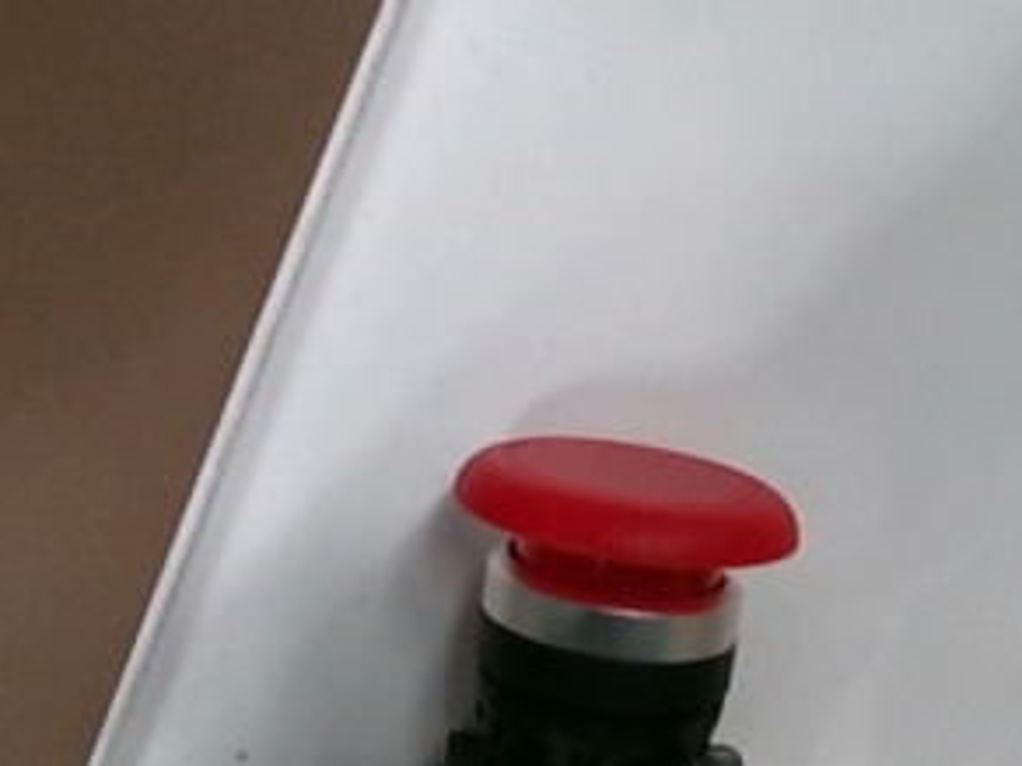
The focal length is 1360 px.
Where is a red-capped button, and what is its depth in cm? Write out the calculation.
Pixel: (617, 522)
Edge pixels: (460, 501), (793, 549)
Size in pixels = √((793 − 460)² + (549 − 501)²) = 336 px
Physical size ≈ 3.7 cm
Depth = focal length × physical size ÷ size in pixels = 1360 × 3.7 ÷ 336 = 15.0 cm
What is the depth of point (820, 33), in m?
0.170
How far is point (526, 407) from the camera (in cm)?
16.9
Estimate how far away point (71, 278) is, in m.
0.304
